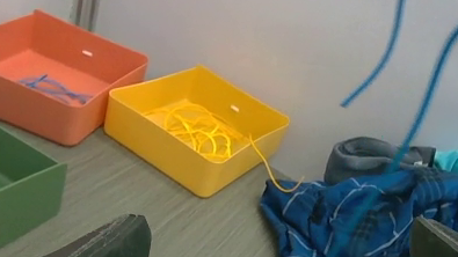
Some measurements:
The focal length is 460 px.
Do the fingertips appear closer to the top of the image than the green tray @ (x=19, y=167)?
no
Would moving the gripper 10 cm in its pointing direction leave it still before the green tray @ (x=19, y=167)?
yes
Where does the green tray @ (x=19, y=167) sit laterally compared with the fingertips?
left 27.0 cm
